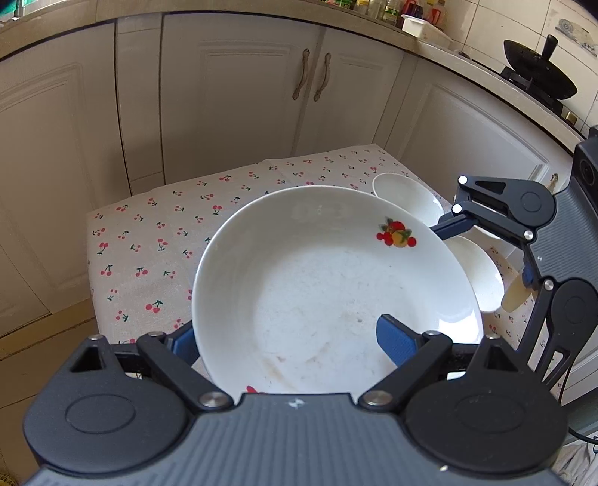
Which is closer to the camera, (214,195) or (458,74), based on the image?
(214,195)

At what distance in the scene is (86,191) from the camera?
462 mm

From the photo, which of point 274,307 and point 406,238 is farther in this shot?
point 406,238

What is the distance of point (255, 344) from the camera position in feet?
0.475

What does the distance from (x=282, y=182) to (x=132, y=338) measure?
287 millimetres

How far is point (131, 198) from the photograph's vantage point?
320mm

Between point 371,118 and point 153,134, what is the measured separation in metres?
0.712

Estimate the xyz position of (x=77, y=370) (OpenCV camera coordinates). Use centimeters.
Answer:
(-7.1, 3.9, 6.3)

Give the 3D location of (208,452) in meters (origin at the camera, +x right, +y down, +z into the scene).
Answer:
(-0.015, 0.036, 0.038)

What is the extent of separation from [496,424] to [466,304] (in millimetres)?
148

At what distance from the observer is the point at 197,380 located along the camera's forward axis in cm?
6.8

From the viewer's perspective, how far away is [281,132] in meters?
0.702

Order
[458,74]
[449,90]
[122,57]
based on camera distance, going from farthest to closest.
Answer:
[449,90] → [458,74] → [122,57]

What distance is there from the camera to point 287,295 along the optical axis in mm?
169

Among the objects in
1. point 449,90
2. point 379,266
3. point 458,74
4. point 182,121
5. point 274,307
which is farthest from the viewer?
point 449,90

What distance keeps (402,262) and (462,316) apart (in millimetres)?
62

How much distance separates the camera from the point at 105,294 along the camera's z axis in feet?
0.759

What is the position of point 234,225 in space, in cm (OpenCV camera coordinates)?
(-3.5, -1.5, 15.7)

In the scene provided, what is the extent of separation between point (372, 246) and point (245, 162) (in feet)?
1.911

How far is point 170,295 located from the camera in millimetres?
250

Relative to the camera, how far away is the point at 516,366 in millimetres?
62

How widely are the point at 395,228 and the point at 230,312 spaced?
13.5 centimetres

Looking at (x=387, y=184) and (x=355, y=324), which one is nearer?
(x=355, y=324)
